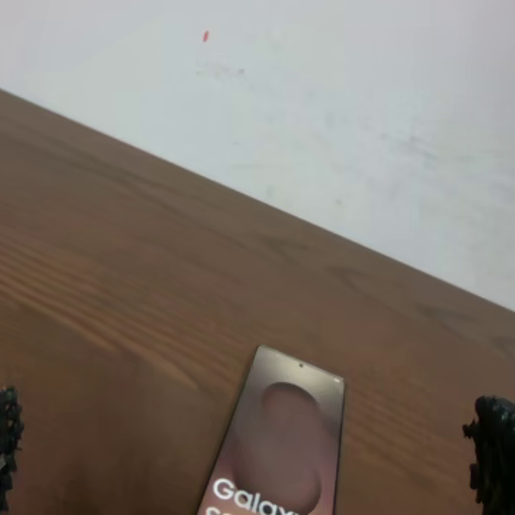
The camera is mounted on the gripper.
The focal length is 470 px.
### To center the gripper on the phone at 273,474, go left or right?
right

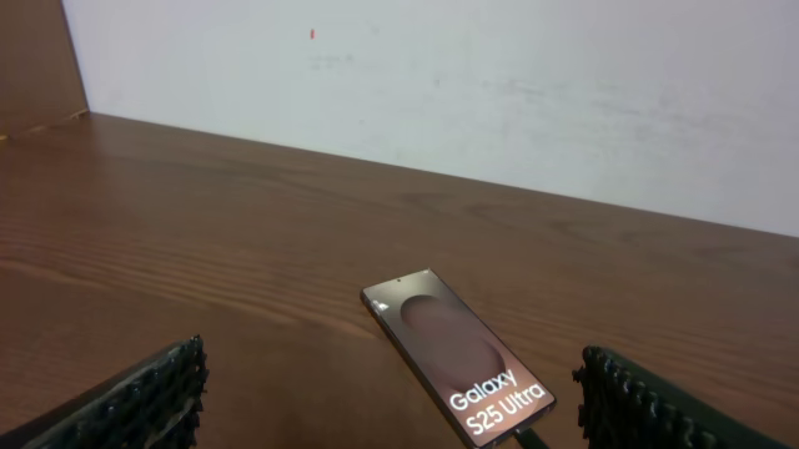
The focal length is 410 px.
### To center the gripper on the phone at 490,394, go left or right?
right

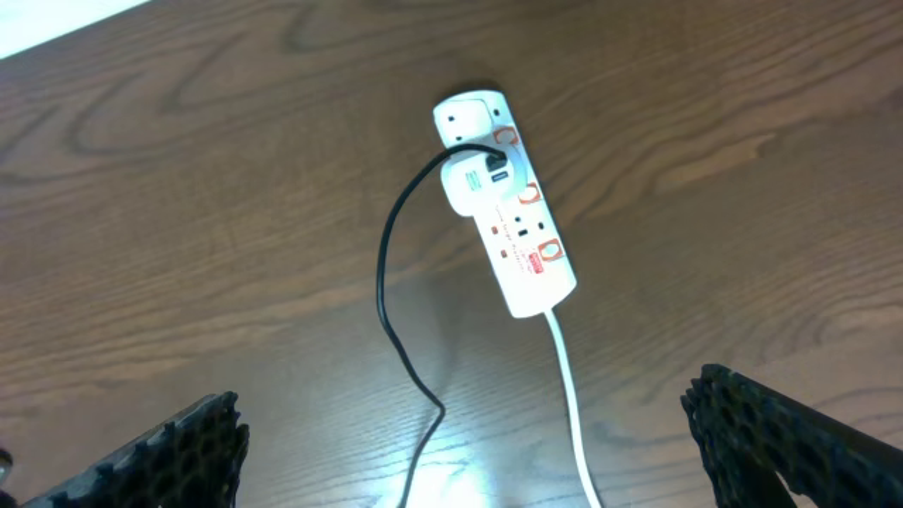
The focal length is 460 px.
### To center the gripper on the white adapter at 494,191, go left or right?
right

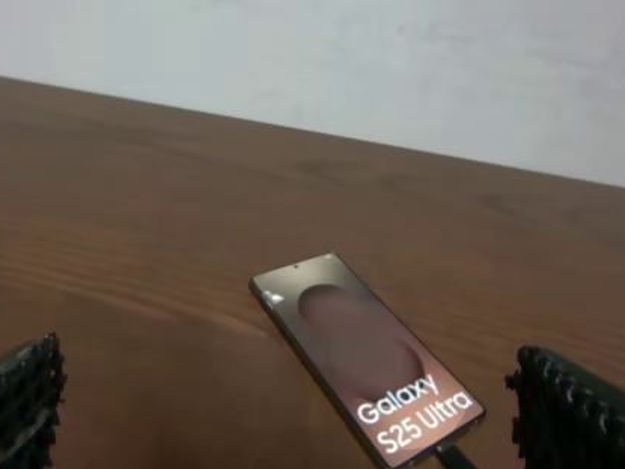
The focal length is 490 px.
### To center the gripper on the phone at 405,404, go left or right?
right

